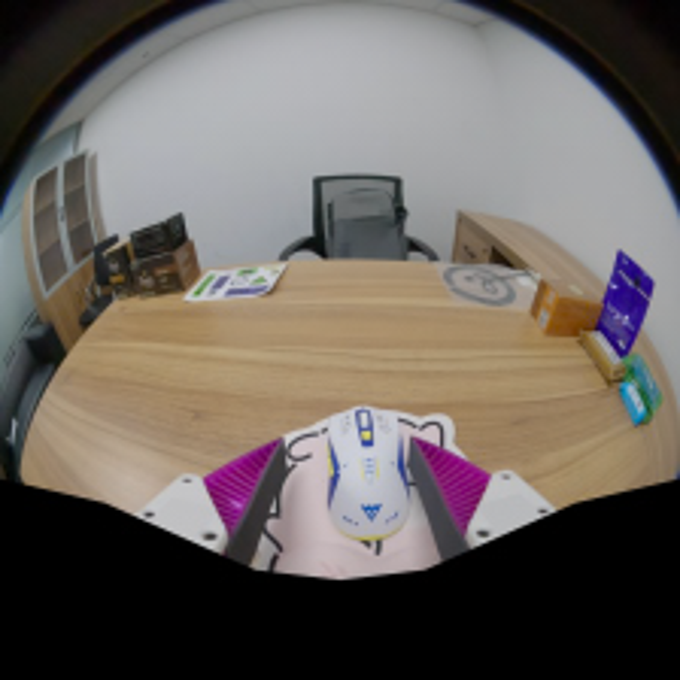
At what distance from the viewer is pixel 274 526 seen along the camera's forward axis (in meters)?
0.167

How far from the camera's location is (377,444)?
7.69 inches

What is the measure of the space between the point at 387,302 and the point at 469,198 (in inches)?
55.89

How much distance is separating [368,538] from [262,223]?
176.4cm

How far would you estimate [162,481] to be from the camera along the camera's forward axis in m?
0.192

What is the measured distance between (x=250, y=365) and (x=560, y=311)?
1.597 feet

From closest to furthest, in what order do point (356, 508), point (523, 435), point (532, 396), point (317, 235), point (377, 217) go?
1. point (356, 508)
2. point (523, 435)
3. point (532, 396)
4. point (377, 217)
5. point (317, 235)

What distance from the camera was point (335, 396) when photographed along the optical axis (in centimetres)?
28.5

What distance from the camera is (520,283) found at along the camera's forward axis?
49.3cm

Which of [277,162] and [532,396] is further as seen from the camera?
[277,162]

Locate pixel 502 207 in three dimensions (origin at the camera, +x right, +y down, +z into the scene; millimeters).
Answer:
(1055, -856, 1331)

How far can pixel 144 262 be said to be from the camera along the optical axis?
0.455 meters

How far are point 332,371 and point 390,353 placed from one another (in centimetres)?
7.8

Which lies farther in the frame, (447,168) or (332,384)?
(447,168)

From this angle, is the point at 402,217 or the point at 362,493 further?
the point at 402,217

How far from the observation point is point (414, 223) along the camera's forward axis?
59.13 inches

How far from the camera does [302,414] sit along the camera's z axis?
26.6 centimetres

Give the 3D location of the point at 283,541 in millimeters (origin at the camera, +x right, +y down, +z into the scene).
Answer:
(-44, 157, 156)

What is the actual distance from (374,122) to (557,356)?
151.5 centimetres

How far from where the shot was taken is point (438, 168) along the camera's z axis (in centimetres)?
126.0

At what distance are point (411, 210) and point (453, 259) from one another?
0.440m

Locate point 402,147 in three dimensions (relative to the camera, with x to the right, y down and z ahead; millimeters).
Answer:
(357, -1112, 1208)

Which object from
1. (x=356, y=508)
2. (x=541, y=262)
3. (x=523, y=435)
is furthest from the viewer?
(x=541, y=262)
